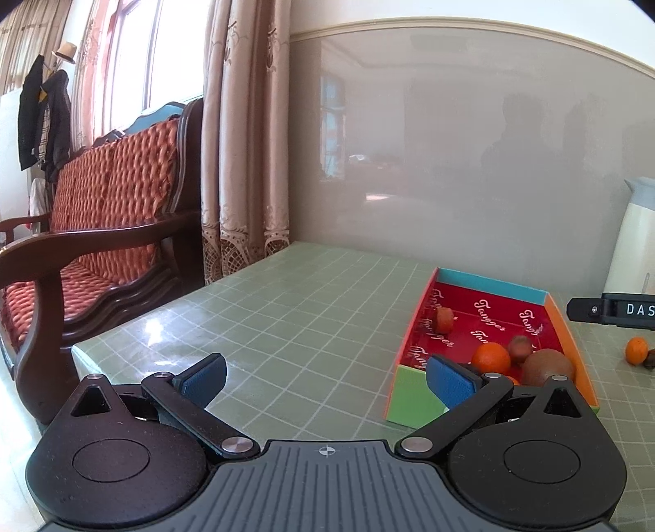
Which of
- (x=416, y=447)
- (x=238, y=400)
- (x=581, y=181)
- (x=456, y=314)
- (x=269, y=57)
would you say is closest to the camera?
(x=416, y=447)

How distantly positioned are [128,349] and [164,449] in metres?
0.291

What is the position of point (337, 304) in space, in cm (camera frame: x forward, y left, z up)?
(41.4, -1.4, -2.9)

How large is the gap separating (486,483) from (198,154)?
83.6 cm

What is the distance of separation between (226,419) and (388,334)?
0.206 metres

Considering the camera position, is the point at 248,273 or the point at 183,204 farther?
the point at 183,204

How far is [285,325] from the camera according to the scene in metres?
0.355

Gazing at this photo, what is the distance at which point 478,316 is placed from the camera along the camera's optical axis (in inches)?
15.16

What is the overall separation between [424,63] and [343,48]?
0.650 feet

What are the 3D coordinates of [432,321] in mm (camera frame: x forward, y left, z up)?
(352, -128, -47)

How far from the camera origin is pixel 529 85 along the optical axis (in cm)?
41.4

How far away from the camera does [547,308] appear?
0.323 metres

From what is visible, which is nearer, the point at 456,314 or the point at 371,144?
the point at 456,314

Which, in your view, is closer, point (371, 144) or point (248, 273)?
point (248, 273)

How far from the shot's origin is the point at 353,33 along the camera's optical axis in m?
0.534

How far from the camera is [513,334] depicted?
0.344 metres

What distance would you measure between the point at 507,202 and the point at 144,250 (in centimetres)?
89.2

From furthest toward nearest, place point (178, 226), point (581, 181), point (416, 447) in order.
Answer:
point (178, 226), point (581, 181), point (416, 447)

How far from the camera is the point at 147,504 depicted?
0.121 ft

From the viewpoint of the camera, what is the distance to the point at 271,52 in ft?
1.797

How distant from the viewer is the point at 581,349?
30.1cm

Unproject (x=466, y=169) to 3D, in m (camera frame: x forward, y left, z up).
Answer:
(0.541, -0.281, 0.230)

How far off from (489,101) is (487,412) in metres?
0.630
